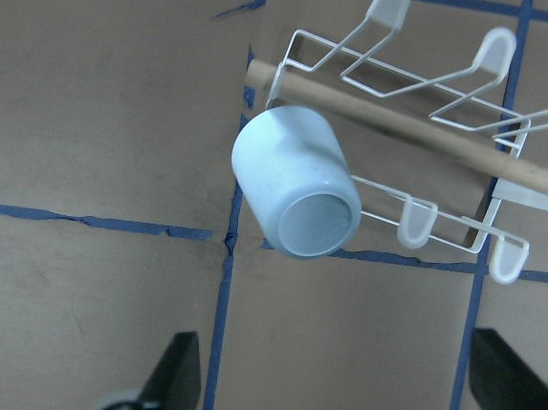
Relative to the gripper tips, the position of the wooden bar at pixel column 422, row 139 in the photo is higher.
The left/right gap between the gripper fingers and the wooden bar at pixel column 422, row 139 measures 5.2 centimetres right.
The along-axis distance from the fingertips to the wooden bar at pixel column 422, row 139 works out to 7.8 centimetres.
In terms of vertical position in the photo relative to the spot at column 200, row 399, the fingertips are further up.
